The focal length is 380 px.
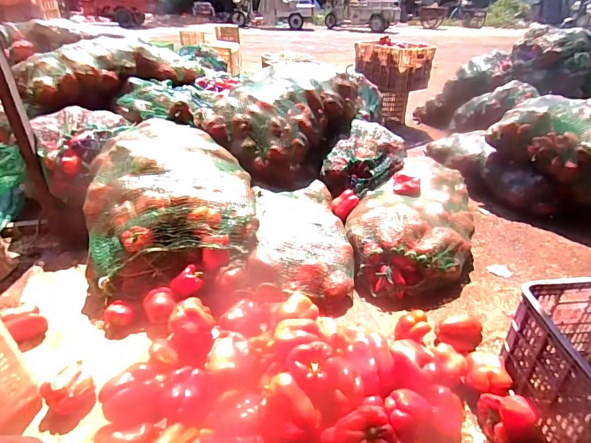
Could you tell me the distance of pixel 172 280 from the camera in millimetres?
1188

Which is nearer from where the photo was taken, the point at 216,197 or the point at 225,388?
the point at 225,388

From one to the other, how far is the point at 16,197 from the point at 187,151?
2.869 feet

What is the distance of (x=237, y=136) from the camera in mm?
1532

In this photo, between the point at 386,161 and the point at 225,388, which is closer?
the point at 225,388

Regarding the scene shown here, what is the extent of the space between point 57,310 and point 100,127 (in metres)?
0.69

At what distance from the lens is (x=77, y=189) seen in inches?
57.14

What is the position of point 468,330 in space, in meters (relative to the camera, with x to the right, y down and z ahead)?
(0.513, 0.323, 1.086)

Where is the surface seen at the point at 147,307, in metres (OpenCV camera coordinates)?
(-0.437, 0.255, 1.157)

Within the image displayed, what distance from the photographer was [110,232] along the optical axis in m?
1.20

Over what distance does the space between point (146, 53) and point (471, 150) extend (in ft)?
5.49

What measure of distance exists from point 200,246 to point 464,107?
7.293ft

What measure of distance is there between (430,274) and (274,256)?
0.53m

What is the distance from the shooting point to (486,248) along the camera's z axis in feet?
5.05

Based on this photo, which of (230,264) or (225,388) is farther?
(230,264)

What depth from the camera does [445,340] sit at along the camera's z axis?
3.541 feet

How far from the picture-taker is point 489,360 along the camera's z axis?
0.98 m

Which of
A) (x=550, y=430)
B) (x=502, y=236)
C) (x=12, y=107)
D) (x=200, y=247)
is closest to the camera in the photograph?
(x=550, y=430)

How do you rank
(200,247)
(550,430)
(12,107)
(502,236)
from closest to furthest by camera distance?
1. (550,430)
2. (200,247)
3. (12,107)
4. (502,236)

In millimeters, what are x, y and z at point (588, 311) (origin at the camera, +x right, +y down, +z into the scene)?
(800, 245, 979)

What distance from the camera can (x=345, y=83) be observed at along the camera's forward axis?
67.17 inches

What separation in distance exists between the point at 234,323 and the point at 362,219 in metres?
0.57

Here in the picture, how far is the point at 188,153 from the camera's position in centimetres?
138.9
